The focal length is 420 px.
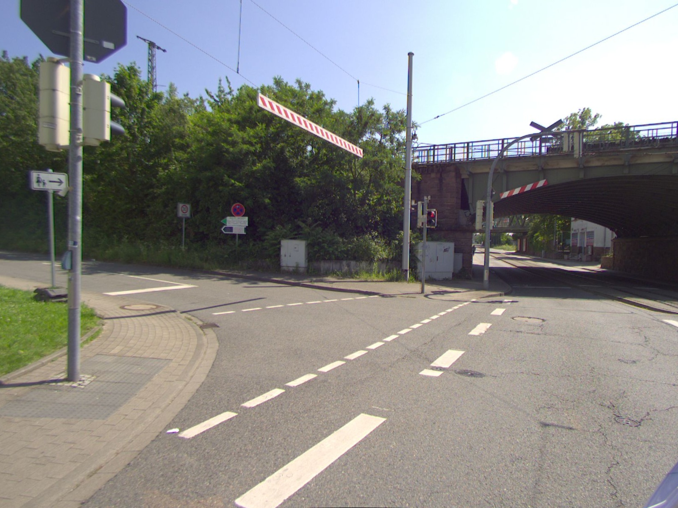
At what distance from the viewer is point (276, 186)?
21606 mm

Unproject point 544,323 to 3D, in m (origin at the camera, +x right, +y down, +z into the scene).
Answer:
(4.40, 1.44, 8.83)

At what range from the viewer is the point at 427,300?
12905mm

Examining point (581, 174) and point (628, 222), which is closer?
point (581, 174)

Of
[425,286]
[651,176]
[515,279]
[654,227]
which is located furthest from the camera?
[654,227]

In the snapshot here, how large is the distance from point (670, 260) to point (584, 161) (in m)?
15.1

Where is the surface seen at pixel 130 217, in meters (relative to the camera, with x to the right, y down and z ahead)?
(-11.92, -2.03, 24.63)

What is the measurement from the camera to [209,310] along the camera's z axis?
9181 millimetres

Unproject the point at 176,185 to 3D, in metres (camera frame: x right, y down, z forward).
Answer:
(-8.05, -3.29, 21.17)

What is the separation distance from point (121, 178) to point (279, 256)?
36.1 feet

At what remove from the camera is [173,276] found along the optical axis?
15829 mm

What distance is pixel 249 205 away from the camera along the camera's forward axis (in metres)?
19.6

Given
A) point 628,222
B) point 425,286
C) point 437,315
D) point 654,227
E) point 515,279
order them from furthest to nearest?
point 628,222 → point 654,227 → point 515,279 → point 425,286 → point 437,315

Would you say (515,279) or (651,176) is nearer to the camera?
(651,176)

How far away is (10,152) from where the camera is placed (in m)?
27.4

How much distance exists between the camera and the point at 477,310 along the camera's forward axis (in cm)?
1080

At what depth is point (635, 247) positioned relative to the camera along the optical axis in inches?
1291

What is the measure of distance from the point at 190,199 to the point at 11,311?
16076 mm

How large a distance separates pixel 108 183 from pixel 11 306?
1752 centimetres

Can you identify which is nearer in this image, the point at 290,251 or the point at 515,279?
the point at 290,251

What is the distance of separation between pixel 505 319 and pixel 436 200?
44.6ft

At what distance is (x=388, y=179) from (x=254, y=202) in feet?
22.9

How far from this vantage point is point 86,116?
13.6ft
